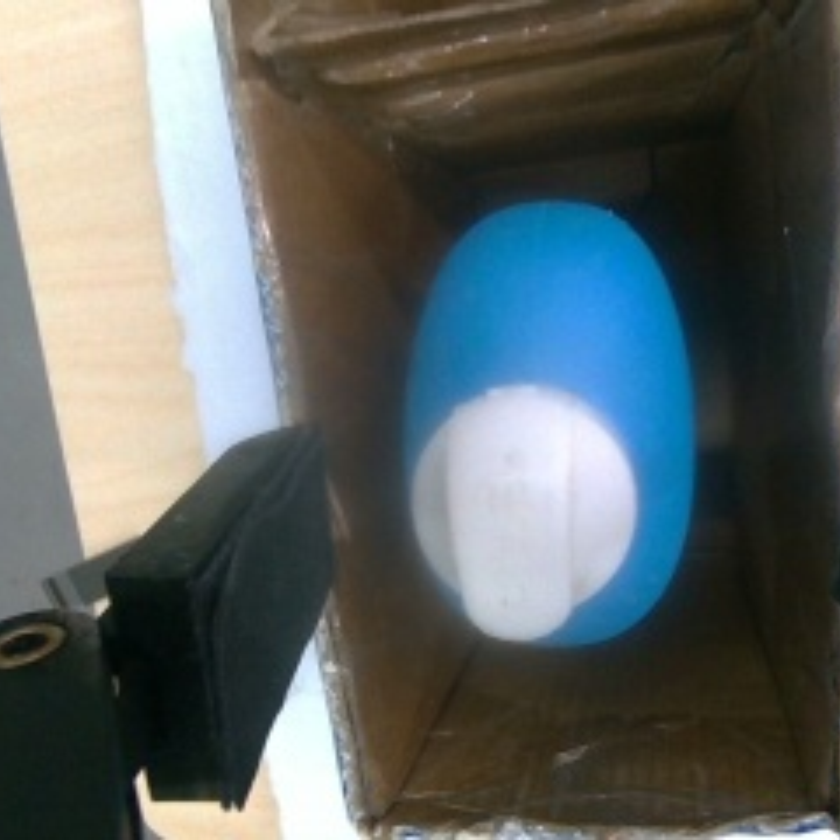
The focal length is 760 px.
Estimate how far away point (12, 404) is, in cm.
107.7
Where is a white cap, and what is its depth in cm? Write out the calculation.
Location: (526, 484)
Endpoints: (456, 413), (591, 592)
Size in pixels = √((591 − 456)² + (592 − 413)²) = 224 px
Actual size ≈ 3.1 cm
Distance = focal length × actual size / size in pixels = 760 × 3.1 / 224 = 10.5 cm
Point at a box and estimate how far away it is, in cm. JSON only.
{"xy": [428, 110], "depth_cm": 19.0}
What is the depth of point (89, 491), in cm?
36.2
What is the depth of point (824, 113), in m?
0.122
